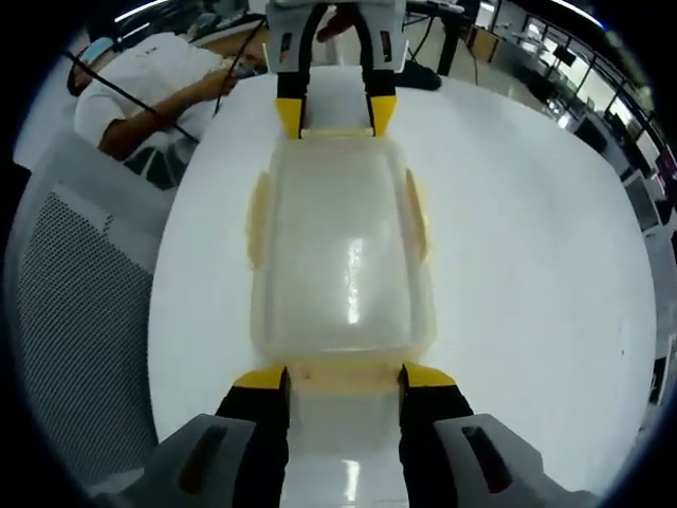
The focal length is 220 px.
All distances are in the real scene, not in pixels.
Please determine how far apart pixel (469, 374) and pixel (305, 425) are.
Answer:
about 11.5 centimeters
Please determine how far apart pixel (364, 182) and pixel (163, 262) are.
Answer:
about 18.1 centimeters
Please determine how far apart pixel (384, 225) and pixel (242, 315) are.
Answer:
about 11.1 centimeters
